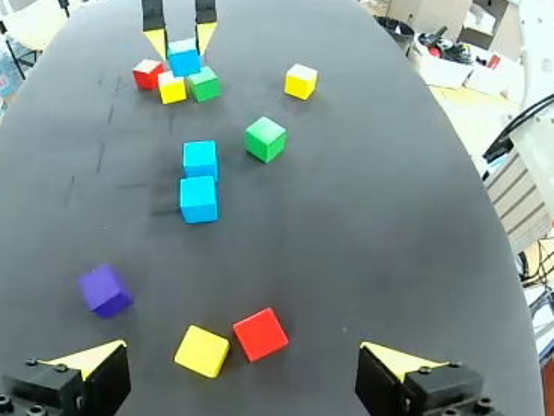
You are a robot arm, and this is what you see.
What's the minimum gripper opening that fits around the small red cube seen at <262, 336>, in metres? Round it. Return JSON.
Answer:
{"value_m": 0.03}
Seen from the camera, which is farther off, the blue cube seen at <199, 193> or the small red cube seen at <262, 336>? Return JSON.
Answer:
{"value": "blue cube"}
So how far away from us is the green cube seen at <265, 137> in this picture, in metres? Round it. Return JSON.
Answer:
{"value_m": 0.30}
